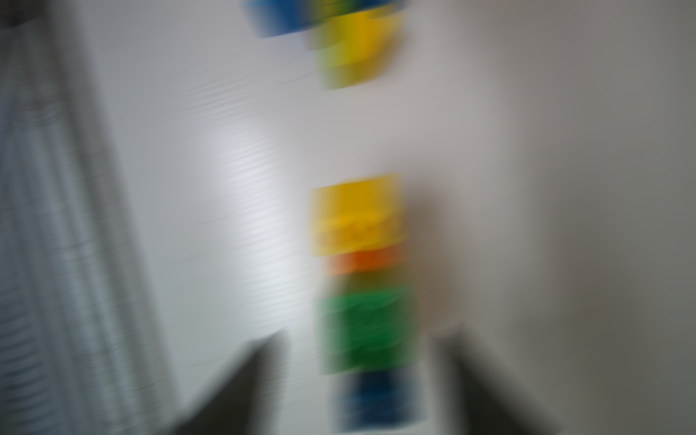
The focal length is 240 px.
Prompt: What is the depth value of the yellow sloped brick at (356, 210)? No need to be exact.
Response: The camera is 127 mm from the yellow sloped brick at (356, 210).

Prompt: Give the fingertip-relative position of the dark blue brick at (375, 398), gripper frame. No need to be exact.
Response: Shift 11 mm to the right, 41 mm down and 7 mm forward.

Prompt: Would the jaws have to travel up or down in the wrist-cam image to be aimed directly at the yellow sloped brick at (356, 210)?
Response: I'd say up.

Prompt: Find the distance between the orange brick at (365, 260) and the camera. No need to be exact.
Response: I'd say 140 mm.

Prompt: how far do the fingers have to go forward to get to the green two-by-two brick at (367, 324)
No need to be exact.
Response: 16 mm more.

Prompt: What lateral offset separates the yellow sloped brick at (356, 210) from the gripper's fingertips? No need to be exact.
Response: 2 mm to the right, more or less.

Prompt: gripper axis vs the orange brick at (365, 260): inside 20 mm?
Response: Yes.

